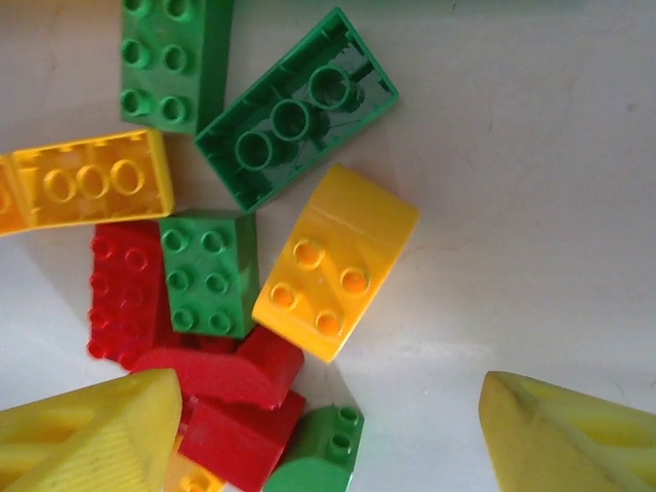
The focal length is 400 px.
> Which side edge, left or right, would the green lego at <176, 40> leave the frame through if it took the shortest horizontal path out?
left
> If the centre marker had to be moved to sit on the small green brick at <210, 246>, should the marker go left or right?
left
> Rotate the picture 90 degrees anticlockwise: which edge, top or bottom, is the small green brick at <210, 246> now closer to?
bottom
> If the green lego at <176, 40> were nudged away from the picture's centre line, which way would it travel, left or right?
left
